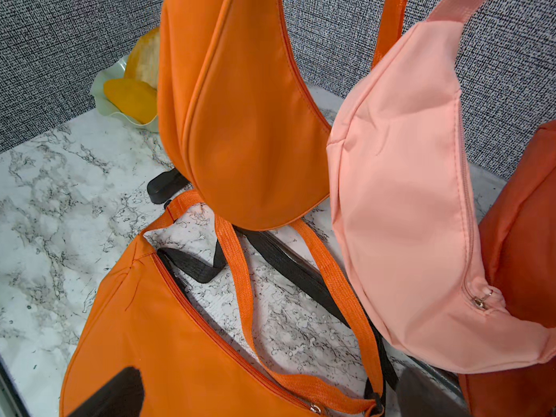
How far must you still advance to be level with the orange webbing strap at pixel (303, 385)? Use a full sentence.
The gripper's remaining advance to be level with the orange webbing strap at pixel (303, 385) is 0.135 metres.

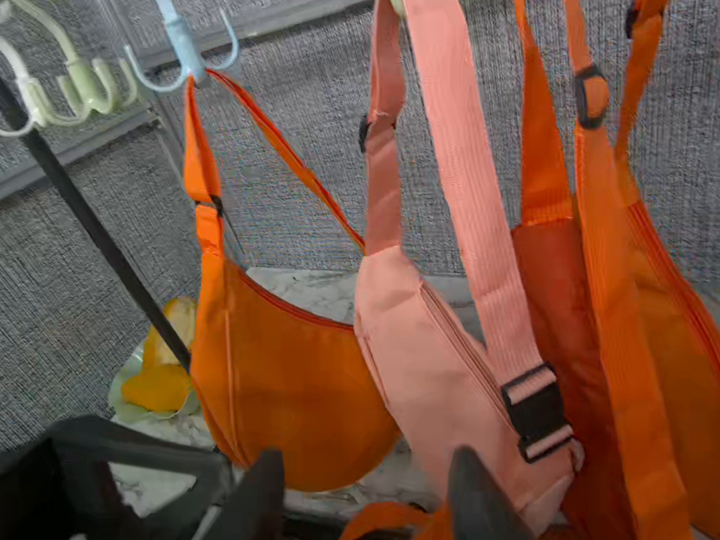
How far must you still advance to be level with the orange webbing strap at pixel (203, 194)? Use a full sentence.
The gripper's remaining advance to be level with the orange webbing strap at pixel (203, 194) is 0.240 metres.

